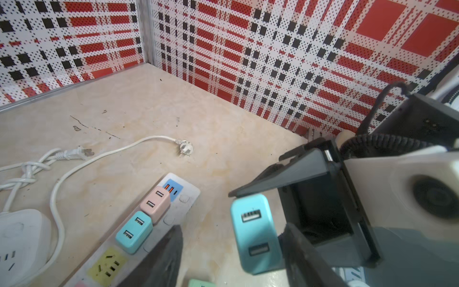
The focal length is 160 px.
> In a horizontally flipped copy of this photo, is the teal charger near (134,231) to the left or right of the plug?
right
> An instruction says 'move ___ from the pink charger near (154,203) to reach the plug' in the camera's view. Which word would make it wrong, left or right?
left
> If you average the pixel positions of the free yellow socket and the white strip, is the result to the left or right of the white strip?
left
> For a person standing where the camera is and facing the same way, which hand, left or right, is nearer to the free yellow socket?
left
> Would the teal charger near (134,231) be on the left or right hand side of a person looking over the camera's shoulder?
left
> For 'the gripper does not have the white strip on its ___ side' to be inaccurate in the camera view, which word goes in the blank, right or left?
left
